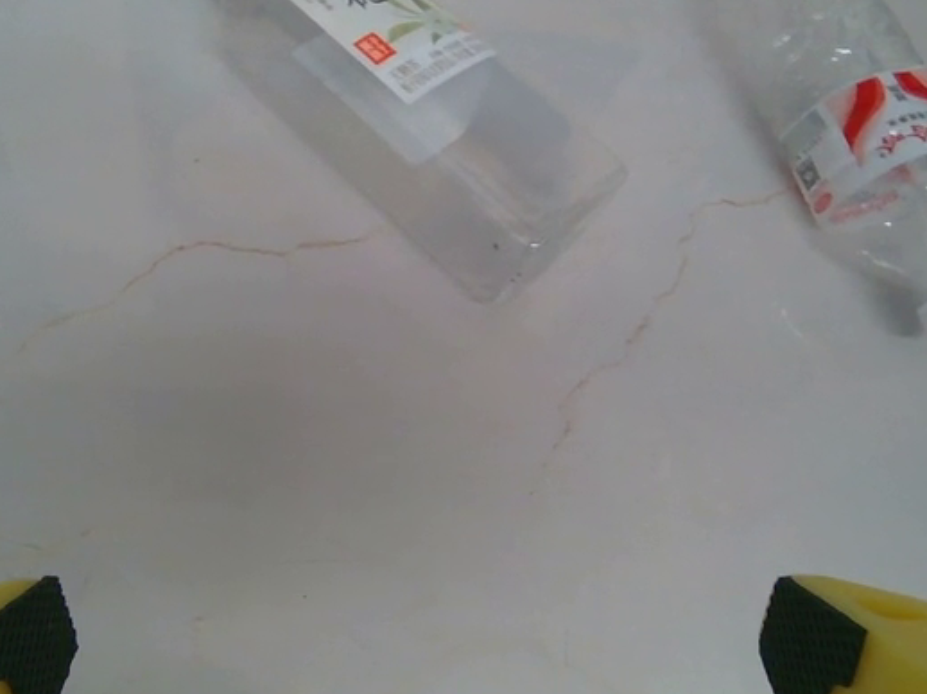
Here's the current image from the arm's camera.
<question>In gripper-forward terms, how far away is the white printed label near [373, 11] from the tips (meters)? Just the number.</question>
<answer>0.222</answer>
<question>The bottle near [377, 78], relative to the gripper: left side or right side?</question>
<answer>left</answer>
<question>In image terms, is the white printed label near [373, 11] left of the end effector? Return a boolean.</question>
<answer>true</answer>
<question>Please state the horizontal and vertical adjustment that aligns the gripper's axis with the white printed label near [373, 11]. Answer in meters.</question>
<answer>0.013 to the left and 0.072 up</answer>
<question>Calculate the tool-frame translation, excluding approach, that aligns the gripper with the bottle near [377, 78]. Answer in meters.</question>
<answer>0.011 to the left and 0.051 up</answer>
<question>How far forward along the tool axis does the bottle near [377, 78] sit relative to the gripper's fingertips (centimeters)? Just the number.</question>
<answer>19.7</answer>
